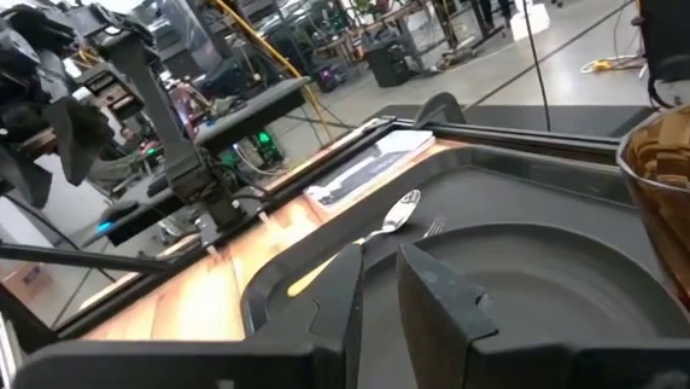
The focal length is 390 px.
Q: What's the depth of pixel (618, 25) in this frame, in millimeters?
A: 3068
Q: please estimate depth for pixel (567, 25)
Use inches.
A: 143.5
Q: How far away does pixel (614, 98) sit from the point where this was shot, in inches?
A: 83.9
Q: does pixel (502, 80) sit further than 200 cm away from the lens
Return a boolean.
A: True
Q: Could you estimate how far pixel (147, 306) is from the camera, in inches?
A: 25.3
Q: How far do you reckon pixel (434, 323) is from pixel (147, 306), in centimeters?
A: 68.6
